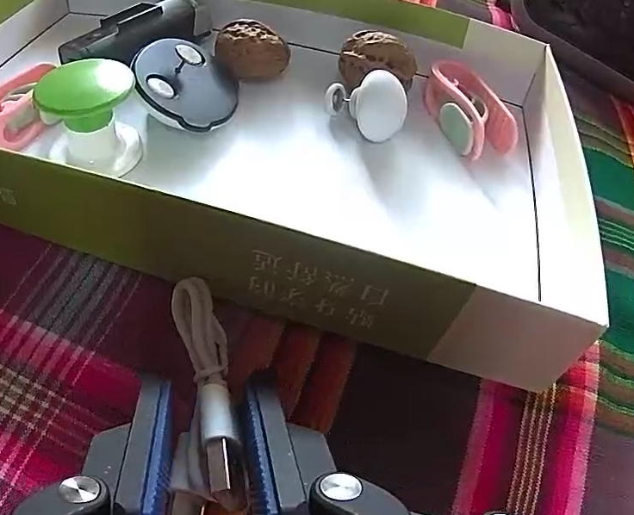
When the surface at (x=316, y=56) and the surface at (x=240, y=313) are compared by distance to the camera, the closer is the surface at (x=240, y=313).
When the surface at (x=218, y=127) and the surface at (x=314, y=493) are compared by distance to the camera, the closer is the surface at (x=314, y=493).
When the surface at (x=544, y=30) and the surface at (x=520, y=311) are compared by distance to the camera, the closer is the surface at (x=520, y=311).
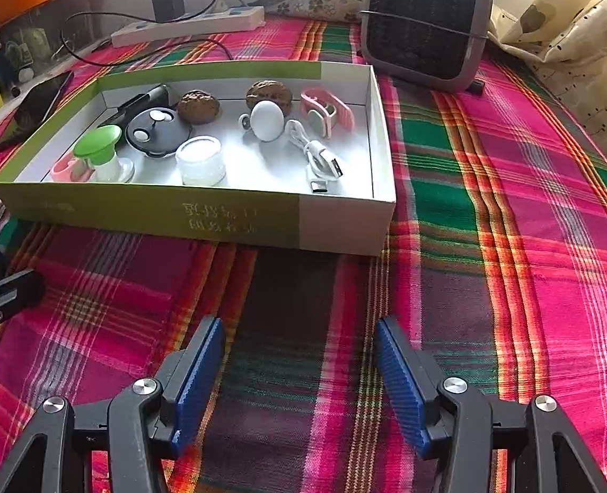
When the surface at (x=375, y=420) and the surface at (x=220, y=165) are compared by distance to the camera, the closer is the surface at (x=375, y=420).
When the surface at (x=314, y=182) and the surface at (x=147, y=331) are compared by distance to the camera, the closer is the surface at (x=147, y=331).
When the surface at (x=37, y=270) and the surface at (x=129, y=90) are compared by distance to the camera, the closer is the surface at (x=37, y=270).
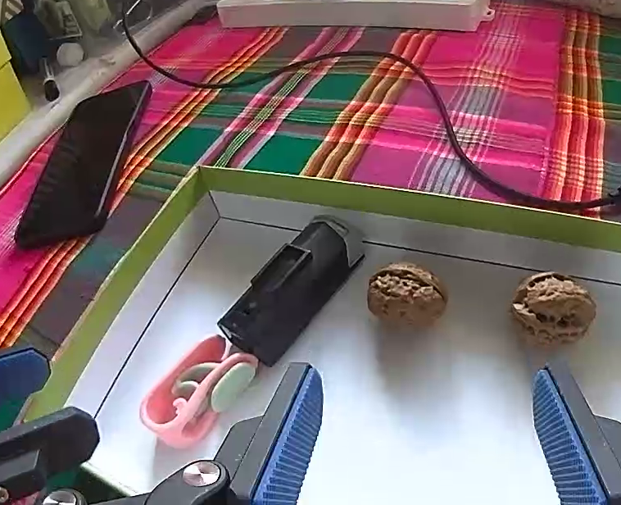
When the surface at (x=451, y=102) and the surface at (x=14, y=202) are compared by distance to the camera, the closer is the surface at (x=451, y=102).
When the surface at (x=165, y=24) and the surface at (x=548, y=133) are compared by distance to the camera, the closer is the surface at (x=548, y=133).
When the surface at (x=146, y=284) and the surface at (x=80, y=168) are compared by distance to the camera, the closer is the surface at (x=146, y=284).
